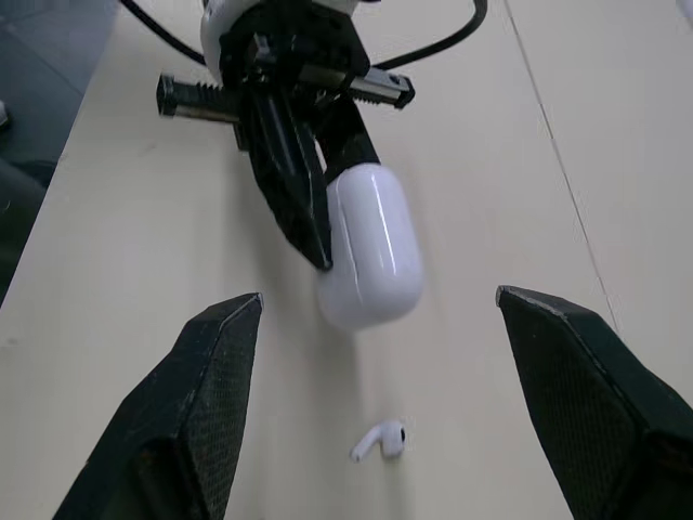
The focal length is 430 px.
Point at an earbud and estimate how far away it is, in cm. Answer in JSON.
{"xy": [388, 432], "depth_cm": 22.0}
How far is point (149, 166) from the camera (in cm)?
25.4
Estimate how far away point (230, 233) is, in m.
0.25
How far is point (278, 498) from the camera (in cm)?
19.7
